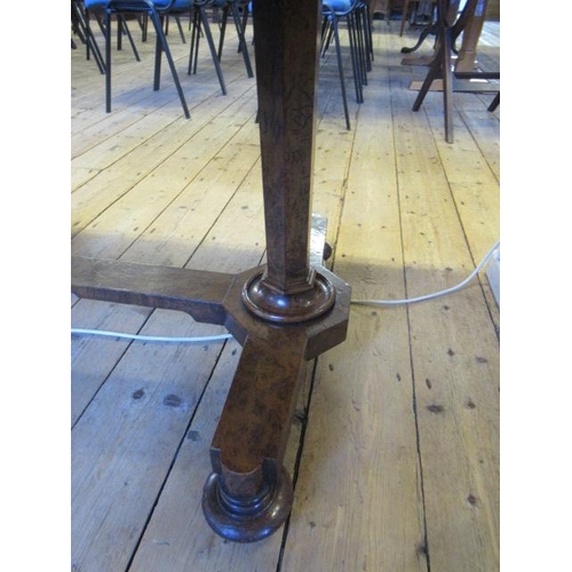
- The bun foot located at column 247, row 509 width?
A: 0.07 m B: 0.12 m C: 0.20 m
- B
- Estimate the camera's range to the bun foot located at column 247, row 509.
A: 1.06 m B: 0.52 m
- A
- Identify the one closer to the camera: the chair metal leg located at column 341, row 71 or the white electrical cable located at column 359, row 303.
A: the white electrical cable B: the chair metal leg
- A
